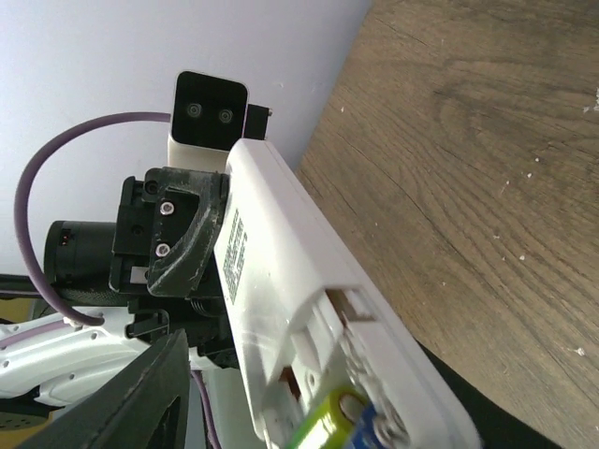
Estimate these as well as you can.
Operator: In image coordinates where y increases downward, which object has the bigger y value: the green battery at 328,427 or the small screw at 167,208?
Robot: the green battery
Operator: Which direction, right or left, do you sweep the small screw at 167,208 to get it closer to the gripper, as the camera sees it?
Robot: right
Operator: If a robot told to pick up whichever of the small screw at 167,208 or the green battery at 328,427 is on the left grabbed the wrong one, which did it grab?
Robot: the green battery
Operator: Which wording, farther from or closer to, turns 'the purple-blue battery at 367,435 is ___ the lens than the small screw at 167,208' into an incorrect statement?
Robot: farther from
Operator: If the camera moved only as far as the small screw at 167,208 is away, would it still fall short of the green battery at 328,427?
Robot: no
